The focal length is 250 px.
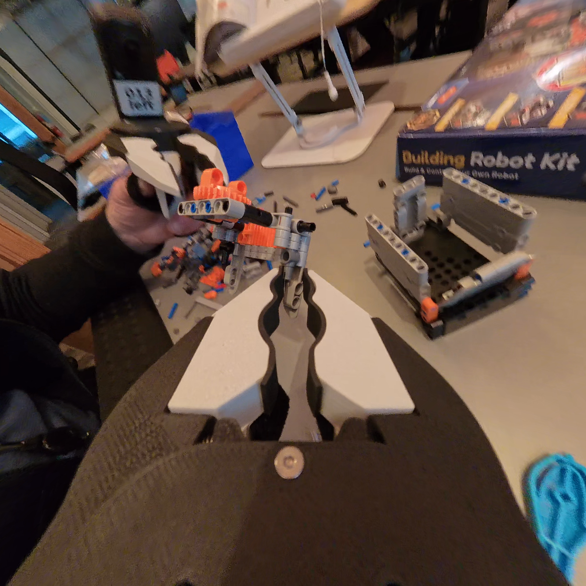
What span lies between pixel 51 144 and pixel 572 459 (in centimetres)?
322.8

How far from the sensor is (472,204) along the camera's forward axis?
17.6cm

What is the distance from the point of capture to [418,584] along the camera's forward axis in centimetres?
3.6

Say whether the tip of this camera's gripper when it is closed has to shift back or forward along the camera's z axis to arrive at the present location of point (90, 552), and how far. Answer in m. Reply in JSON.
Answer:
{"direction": "back", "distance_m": 0.114}

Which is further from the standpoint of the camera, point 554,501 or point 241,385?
point 554,501

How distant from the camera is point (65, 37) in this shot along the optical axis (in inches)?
180.96

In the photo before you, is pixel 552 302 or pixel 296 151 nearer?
pixel 552 302

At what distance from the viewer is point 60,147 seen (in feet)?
6.89

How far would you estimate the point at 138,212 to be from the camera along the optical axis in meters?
0.28

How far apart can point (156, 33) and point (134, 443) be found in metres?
6.38

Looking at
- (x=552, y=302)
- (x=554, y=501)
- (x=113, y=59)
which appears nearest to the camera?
(x=554, y=501)

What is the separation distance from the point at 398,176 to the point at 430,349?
221 millimetres

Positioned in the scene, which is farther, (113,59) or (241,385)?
(113,59)

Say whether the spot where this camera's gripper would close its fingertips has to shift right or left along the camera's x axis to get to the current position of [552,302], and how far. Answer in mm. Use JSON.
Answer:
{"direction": "right", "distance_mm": 184}

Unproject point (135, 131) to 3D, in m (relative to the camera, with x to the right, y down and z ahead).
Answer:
(-0.148, -0.152, 0.231)

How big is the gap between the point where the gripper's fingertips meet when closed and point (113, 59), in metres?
0.26

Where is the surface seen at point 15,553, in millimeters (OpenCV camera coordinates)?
(-215, 203, 191)

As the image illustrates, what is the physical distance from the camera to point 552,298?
17.6 centimetres

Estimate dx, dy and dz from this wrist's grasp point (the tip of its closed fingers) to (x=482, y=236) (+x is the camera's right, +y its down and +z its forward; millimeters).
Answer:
(140, -27, 30)

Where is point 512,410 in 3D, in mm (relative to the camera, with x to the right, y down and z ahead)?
(136, 73, 152)

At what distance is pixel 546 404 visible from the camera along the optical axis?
14.8 cm

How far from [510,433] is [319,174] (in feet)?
1.27

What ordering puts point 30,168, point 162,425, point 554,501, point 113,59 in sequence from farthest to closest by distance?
point 30,168 > point 113,59 > point 554,501 > point 162,425

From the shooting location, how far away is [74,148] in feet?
5.34

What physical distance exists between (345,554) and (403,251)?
0.518 feet

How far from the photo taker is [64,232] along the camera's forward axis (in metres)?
3.90

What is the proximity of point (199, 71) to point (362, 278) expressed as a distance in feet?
1.53
